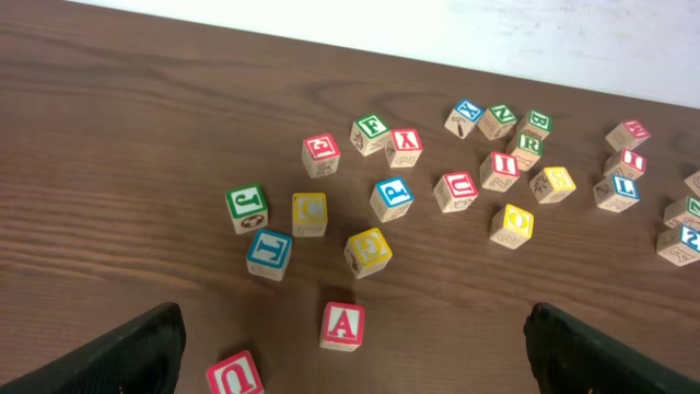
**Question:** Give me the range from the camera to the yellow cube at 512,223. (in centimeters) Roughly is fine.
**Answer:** 35 cm.

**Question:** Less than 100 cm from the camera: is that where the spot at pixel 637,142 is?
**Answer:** Yes.

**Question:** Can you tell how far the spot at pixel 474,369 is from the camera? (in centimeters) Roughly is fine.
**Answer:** 30 cm.

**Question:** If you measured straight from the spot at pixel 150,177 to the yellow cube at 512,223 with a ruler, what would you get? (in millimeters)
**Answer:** 355 mm.

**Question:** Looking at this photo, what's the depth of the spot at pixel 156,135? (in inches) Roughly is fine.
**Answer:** 14 in.

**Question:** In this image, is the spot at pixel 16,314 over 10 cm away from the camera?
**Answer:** Yes.

